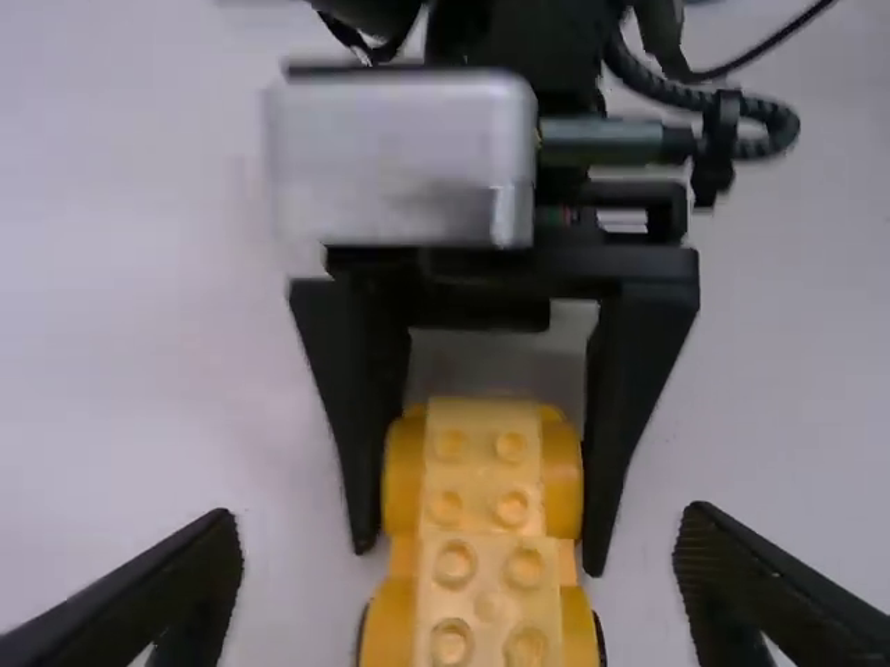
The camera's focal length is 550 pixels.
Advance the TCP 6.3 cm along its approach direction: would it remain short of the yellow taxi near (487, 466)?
no
